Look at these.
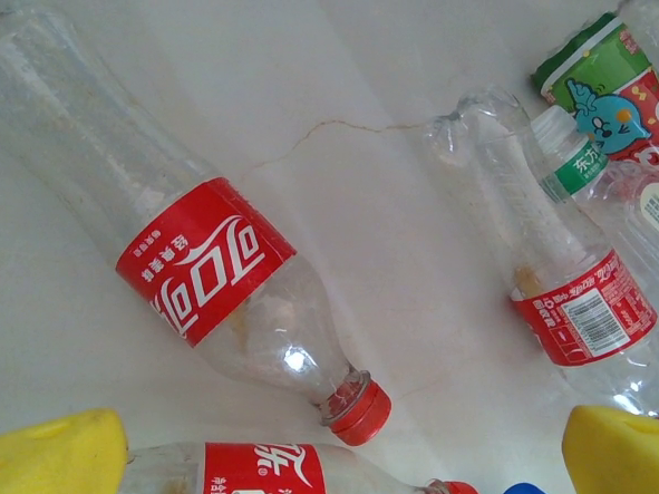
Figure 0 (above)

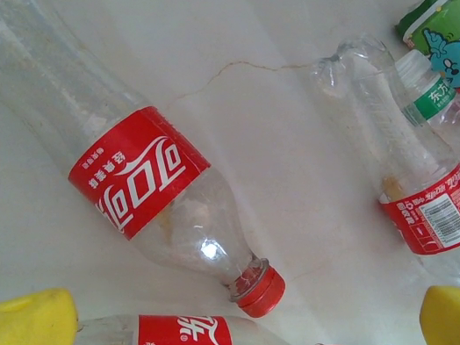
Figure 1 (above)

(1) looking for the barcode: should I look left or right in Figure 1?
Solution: Right
